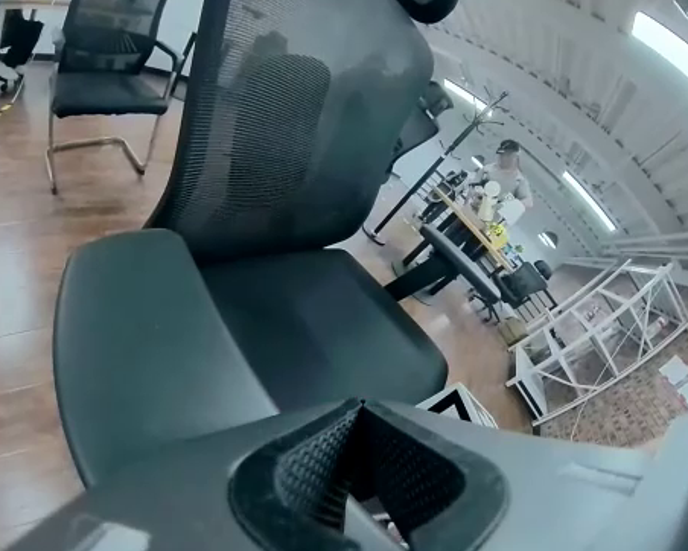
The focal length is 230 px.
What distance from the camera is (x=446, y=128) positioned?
3.496 metres

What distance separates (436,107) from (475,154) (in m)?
3.763

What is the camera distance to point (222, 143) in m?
0.228

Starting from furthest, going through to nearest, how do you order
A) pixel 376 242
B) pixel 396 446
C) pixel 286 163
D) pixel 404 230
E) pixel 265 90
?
pixel 404 230 > pixel 376 242 > pixel 286 163 > pixel 265 90 > pixel 396 446

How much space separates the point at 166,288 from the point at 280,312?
0.289m

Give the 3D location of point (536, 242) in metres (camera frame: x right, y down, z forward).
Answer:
(3.640, -0.691, 3.579)

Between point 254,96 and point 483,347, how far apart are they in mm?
2427

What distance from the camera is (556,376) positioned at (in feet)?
5.965

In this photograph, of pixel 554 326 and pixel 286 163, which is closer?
pixel 286 163

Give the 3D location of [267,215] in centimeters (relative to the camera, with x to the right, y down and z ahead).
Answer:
(-12.2, -9.6, 35.6)

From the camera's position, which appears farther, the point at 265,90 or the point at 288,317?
the point at 288,317

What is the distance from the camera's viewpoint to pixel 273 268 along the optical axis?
431mm

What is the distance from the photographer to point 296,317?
385mm

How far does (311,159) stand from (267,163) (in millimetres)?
73

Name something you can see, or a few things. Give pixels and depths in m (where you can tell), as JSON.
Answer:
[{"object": "seat", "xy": [326, 328], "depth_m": 0.403}, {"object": "mesh backrest", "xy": [311, 93]}]

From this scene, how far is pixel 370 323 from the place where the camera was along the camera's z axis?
46.3 centimetres

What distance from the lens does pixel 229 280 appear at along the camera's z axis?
361 mm

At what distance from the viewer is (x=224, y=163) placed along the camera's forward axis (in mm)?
244
